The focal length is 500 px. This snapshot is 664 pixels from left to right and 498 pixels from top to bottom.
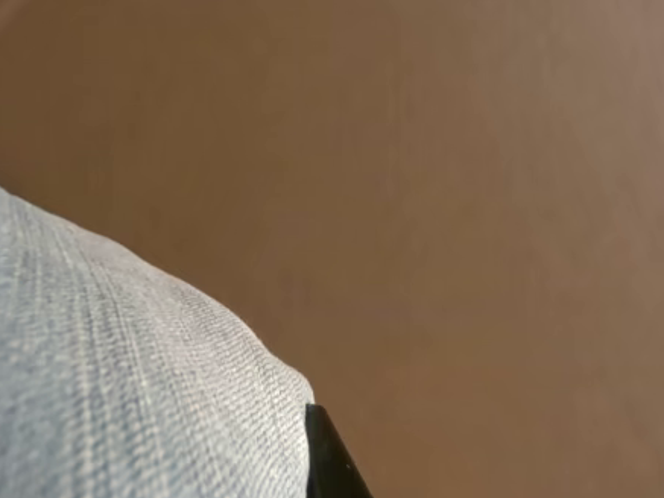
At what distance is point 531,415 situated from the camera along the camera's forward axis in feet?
1.01

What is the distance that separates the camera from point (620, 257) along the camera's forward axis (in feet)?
0.85

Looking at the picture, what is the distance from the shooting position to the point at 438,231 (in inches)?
10.21

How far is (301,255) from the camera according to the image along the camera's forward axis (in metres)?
0.27

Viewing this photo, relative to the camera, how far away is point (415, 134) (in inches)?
9.39

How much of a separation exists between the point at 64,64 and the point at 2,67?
35mm

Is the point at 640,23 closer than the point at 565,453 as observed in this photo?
Yes

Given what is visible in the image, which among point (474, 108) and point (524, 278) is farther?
point (524, 278)

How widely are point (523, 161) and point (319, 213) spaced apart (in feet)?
0.33

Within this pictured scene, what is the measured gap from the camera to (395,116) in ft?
0.77

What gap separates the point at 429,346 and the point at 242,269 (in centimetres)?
11.6

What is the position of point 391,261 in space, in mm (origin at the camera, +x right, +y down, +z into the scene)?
(31, 7, 268)

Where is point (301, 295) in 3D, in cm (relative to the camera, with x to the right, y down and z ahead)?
(-1.8, 2.6, 28.0)

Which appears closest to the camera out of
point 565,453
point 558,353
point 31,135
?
point 31,135

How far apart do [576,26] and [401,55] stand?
7.2cm

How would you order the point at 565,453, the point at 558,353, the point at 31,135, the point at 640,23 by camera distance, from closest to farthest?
the point at 640,23
the point at 31,135
the point at 558,353
the point at 565,453

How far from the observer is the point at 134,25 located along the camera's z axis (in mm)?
222

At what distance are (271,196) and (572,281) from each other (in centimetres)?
16.1

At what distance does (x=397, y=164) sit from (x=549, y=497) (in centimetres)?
24.9

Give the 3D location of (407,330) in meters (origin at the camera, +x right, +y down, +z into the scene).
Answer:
(0.042, 0.046, 0.287)

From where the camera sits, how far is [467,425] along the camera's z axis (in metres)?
0.32

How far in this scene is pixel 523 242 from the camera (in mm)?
259
